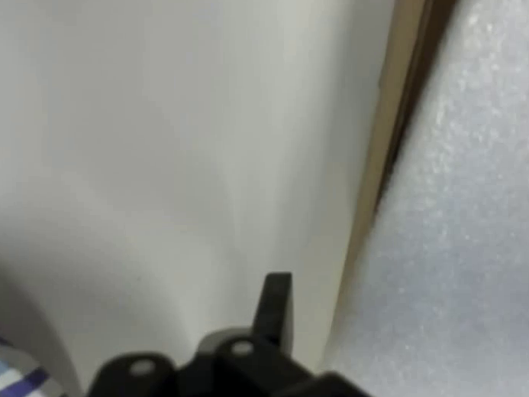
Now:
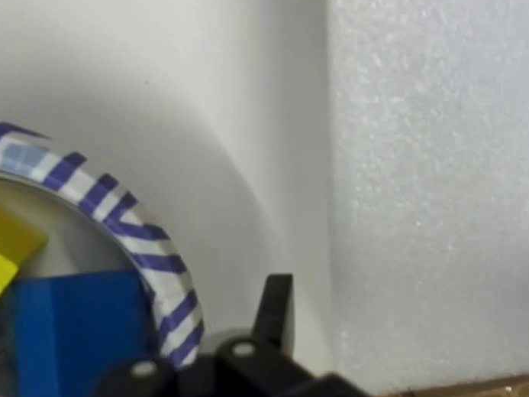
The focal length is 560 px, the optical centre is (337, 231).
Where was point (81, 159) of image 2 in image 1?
[40, 374]
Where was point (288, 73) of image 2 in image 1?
hidden
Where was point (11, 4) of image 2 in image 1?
[25, 172]
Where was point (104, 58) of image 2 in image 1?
[101, 244]
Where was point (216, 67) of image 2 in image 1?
[209, 282]
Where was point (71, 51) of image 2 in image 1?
[70, 229]
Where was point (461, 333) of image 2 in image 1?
out of view
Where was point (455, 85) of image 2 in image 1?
out of view
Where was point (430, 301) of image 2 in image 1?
out of view
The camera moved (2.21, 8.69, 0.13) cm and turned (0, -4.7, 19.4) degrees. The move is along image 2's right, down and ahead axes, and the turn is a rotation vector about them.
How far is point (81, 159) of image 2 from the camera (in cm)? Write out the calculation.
Same point in image 1: (40, 374)
Lens distortion: small
With the camera's turn undone = (40, 374) rotated by (0, 4.7, -19.4) degrees = (157, 449)
Shift in y = 449 - 159 = 290 px
Pixels from centre = 449 - 231 = 218 px
Depth = (focal length * move down - pixels from centre * move ahead) / shift = (560 * 8.69 - 218 * 0.13) / 290 = (4866.4 - 28.34) / 290 = 4838.06 / 290 = 16.7 cm
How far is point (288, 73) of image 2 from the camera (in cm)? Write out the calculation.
Same point in image 1: hidden, so can't triangulate
Depth ~ 20.2 cm
